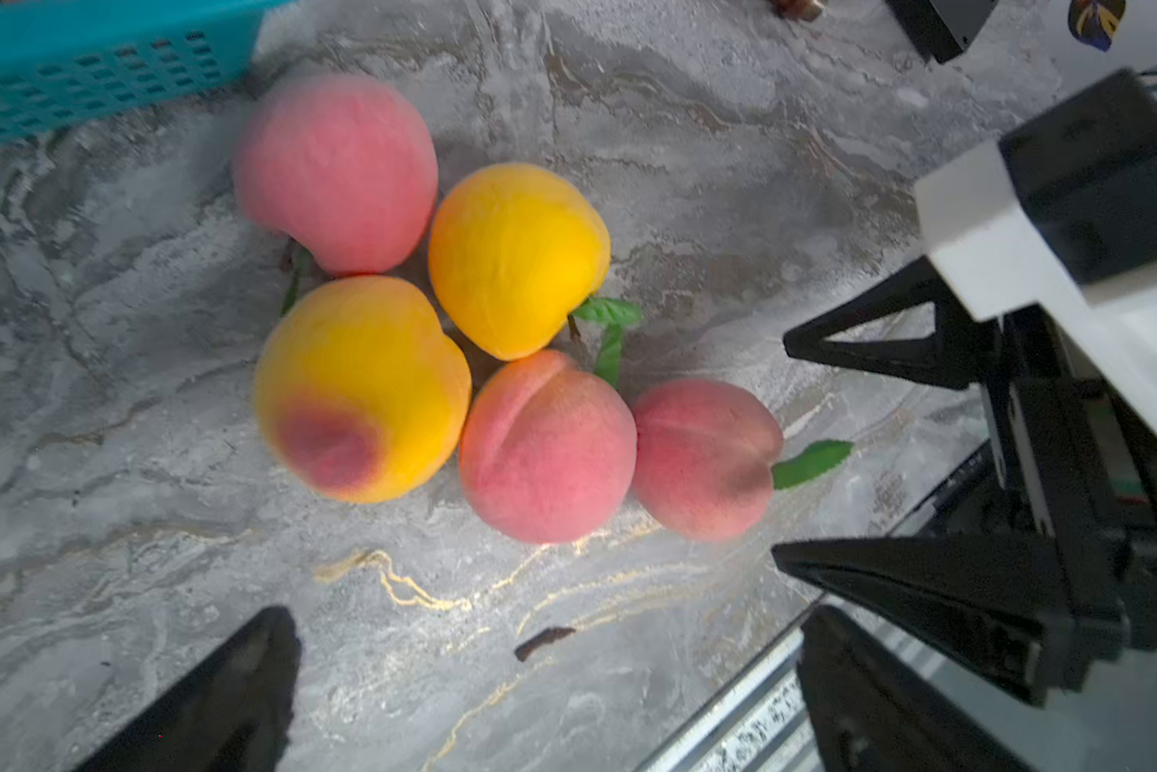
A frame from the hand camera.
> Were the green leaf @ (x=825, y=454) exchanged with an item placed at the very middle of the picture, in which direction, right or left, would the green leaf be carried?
left
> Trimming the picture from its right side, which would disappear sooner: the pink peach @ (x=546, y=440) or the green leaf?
the green leaf
